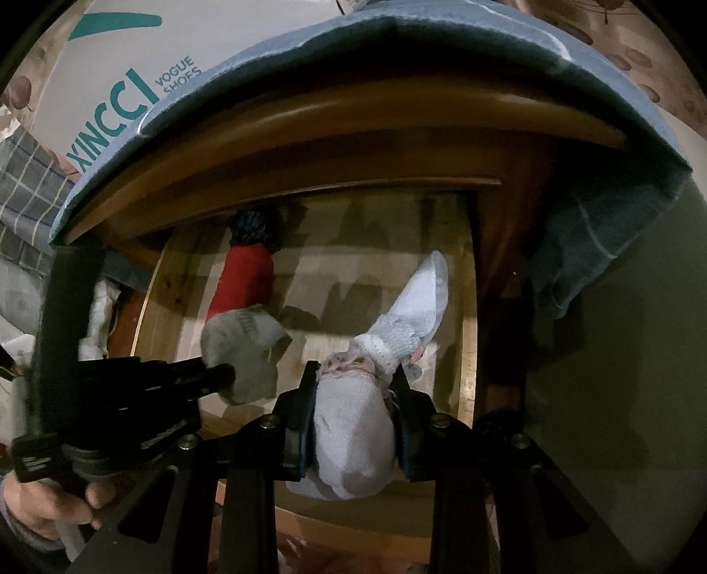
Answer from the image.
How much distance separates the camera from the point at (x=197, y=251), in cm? 35.8 centimetres, roughly.
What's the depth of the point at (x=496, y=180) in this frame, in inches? Estimated at 4.8 inches.
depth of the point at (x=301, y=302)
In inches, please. That's 11.4 inches.
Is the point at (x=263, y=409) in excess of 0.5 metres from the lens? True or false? false
